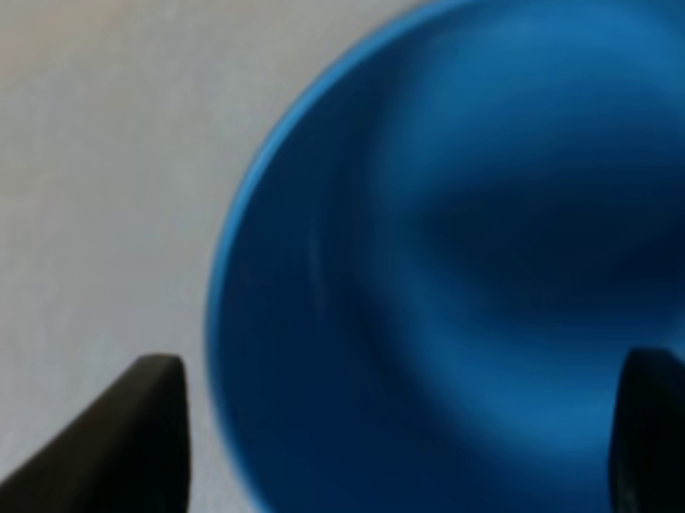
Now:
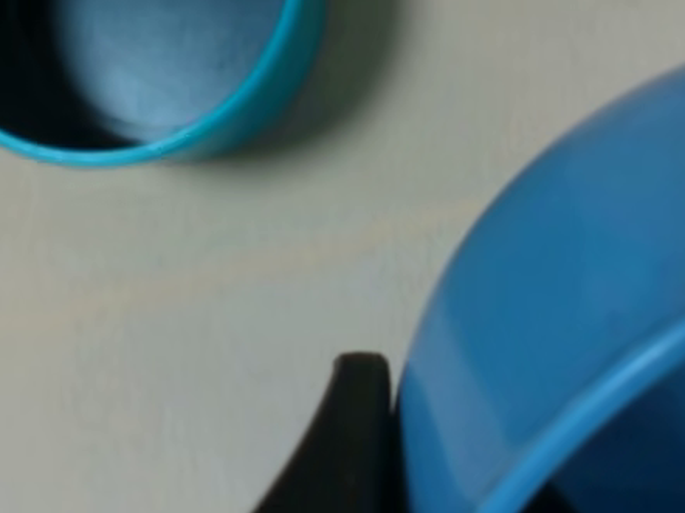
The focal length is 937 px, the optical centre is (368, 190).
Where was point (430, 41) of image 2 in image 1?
out of view
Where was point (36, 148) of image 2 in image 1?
out of view
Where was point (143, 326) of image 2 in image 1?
out of view
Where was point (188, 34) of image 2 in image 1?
out of view
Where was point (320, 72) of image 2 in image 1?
out of view
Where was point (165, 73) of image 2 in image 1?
out of view
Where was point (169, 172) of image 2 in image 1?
out of view
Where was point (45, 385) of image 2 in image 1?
out of view
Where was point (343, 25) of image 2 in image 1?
out of view
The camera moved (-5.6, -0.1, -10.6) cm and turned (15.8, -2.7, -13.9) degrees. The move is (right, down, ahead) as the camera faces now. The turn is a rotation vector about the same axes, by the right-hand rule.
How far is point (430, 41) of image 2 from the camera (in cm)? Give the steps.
In image 1: out of view, so can't triangulate
Depth by eye: about 30.2 cm
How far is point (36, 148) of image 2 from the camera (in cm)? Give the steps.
In image 1: out of view, so can't triangulate
Depth by eye: about 25.0 cm
